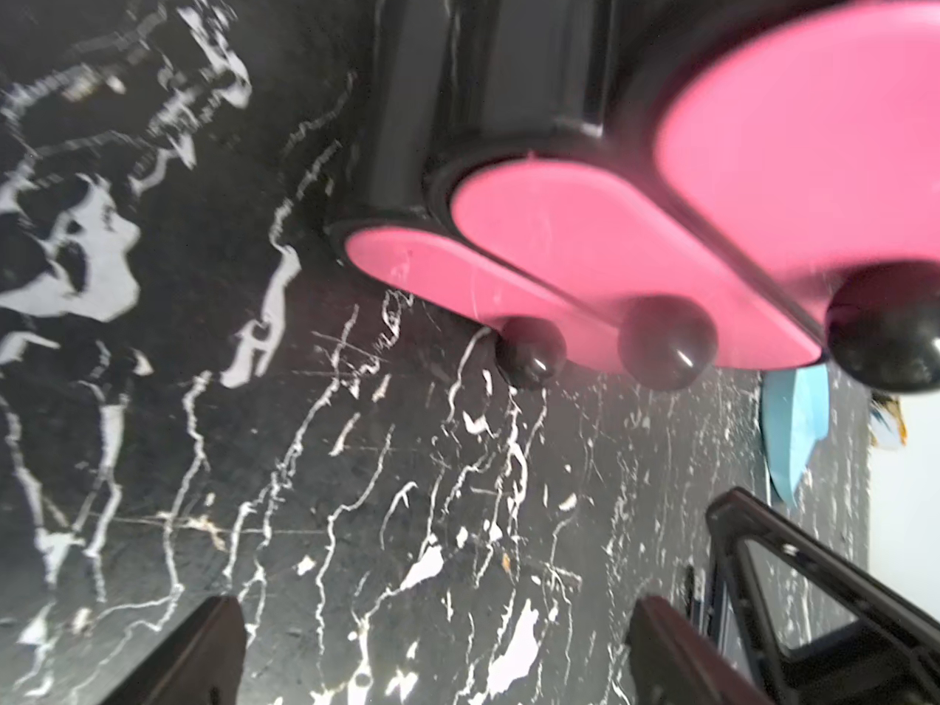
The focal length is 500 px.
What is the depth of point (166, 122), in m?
0.162
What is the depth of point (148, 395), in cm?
15.3
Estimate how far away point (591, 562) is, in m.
0.282
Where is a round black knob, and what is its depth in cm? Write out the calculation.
Pixel: (910, 324)
Edge pixels: (911, 262), (911, 391)
Span in the image = 391 − 262 = 129 px
Real span ≈ 2.8 cm
Distance = focal length × real span / span in the image = 500 × 2.8 / 129 = 10.9 cm
